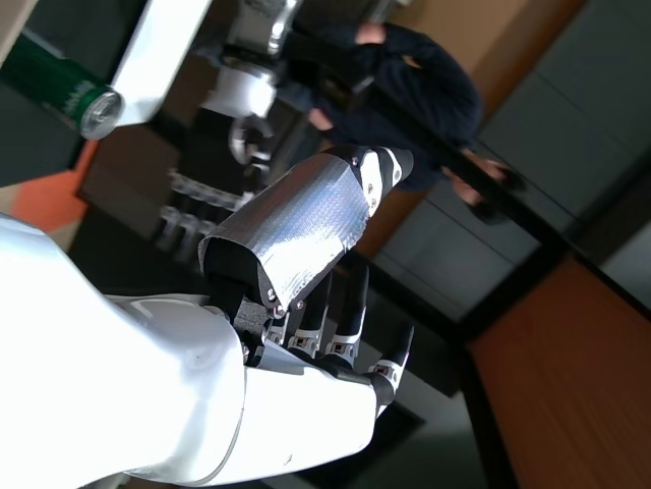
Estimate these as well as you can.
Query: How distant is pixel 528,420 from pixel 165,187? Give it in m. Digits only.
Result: 1.96
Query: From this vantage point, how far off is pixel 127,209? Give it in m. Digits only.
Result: 2.14
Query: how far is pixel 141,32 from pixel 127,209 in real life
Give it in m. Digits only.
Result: 1.79
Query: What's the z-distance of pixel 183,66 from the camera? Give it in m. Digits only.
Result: 1.76
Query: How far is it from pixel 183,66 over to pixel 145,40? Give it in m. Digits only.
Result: 1.33
